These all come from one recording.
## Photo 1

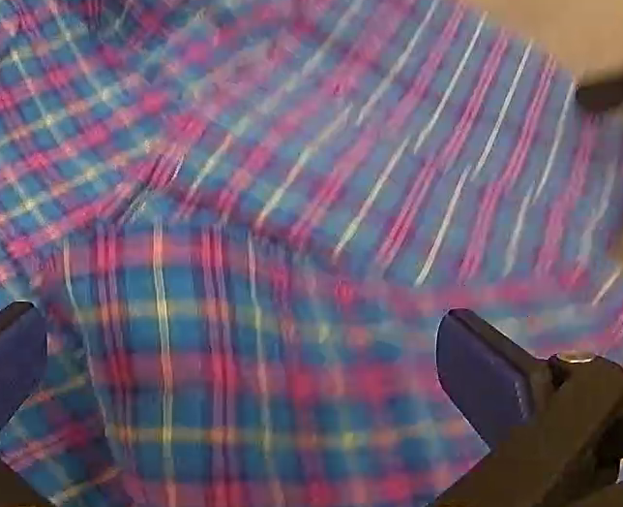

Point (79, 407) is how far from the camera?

18.5 cm.

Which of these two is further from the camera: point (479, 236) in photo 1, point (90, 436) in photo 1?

Point (479, 236) in photo 1.

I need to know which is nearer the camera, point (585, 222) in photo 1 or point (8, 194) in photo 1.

Point (8, 194) in photo 1.

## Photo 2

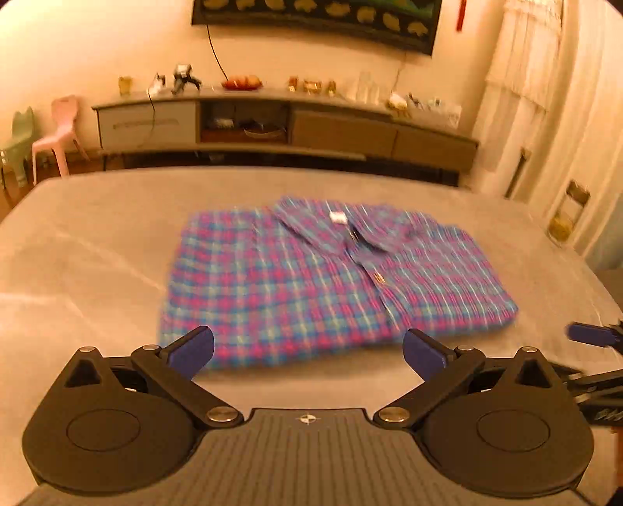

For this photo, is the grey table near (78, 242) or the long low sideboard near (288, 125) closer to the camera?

The grey table.

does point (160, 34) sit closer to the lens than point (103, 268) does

No.

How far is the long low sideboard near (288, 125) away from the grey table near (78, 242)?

134.2 cm.

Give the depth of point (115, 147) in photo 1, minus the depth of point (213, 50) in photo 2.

-105.6 cm.

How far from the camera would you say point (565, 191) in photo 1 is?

30.2 cm.

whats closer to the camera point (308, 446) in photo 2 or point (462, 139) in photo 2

Point (308, 446) in photo 2.

